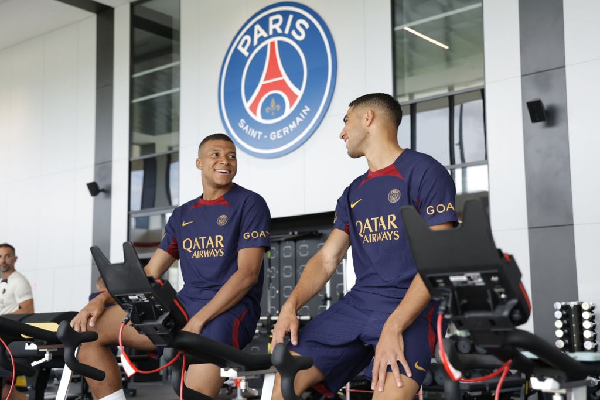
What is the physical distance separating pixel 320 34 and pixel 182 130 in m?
2.31

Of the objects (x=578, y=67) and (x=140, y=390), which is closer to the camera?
(x=578, y=67)

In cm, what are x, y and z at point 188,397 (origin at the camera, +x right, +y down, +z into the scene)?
(-34, 61, 211)

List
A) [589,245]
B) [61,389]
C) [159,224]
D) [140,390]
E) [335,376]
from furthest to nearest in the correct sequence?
1. [159,224]
2. [140,390]
3. [589,245]
4. [61,389]
5. [335,376]

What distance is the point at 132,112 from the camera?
9430 millimetres

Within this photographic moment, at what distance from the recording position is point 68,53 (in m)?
10.5

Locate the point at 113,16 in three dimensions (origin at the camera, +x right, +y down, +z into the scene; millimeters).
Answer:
(-2692, -2646, 9922)

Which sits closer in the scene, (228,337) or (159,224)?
(228,337)

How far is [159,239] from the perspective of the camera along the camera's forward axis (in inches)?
353

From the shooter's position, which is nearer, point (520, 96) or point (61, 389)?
point (61, 389)

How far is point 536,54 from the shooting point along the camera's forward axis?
19.9ft

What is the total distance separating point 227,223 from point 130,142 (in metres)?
6.85

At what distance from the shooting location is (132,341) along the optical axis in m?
2.63

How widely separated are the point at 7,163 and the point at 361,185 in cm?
999

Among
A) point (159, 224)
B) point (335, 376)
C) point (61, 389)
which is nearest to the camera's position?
point (335, 376)

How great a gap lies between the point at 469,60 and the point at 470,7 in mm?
512

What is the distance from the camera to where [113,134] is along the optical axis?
31.4 feet

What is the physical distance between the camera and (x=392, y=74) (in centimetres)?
696

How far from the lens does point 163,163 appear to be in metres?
8.96

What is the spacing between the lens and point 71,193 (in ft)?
32.8

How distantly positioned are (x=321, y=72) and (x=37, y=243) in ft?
17.8

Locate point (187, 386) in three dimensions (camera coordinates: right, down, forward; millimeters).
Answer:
(-415, 688, 2541)

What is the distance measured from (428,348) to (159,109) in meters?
7.64
